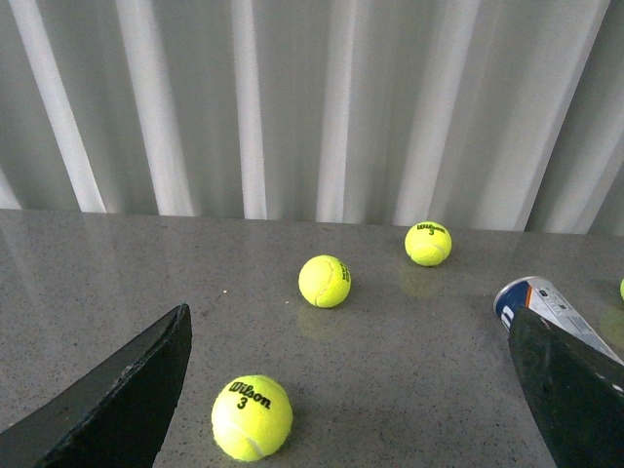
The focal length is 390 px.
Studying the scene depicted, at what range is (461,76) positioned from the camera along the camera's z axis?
570mm

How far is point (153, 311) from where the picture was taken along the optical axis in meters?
0.49

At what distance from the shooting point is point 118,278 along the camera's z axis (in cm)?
54.1

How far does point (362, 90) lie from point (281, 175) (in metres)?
0.19

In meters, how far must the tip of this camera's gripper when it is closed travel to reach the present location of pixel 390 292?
0.46

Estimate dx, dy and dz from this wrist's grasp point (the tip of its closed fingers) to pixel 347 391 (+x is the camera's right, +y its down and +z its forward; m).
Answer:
(0.028, 0.135, 0.299)

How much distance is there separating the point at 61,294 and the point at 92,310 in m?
0.06

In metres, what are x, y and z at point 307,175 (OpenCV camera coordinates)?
(-0.007, -0.112, 0.687)

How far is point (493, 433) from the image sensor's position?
14.51 inches

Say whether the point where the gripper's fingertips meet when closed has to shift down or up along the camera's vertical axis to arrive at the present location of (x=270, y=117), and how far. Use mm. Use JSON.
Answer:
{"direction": "up", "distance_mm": 213}

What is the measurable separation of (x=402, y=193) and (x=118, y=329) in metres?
0.49

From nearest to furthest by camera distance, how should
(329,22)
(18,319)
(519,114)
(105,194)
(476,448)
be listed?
(476,448) → (18,319) → (329,22) → (519,114) → (105,194)

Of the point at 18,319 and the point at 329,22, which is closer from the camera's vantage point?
the point at 18,319

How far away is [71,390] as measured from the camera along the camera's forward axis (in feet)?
0.23

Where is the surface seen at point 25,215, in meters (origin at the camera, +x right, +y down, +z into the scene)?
(-0.502, -0.042, 0.676)

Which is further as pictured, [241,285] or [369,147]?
[369,147]

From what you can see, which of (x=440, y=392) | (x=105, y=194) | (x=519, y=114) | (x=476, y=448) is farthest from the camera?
(x=105, y=194)

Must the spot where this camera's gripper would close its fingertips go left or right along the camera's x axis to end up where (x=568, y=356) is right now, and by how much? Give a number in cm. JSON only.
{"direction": "right", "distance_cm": 4.4}

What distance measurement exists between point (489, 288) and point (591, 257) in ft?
0.78

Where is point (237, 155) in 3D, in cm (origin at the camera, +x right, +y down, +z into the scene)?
(-12.7, -14.4, 66.5)

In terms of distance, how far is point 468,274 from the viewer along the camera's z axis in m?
0.60

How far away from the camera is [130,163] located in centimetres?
68.8

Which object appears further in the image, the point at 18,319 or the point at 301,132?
the point at 301,132

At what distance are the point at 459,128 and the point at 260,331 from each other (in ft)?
1.45

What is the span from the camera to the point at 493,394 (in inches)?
16.03

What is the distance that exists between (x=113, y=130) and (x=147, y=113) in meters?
0.09

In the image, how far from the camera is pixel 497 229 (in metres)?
0.73
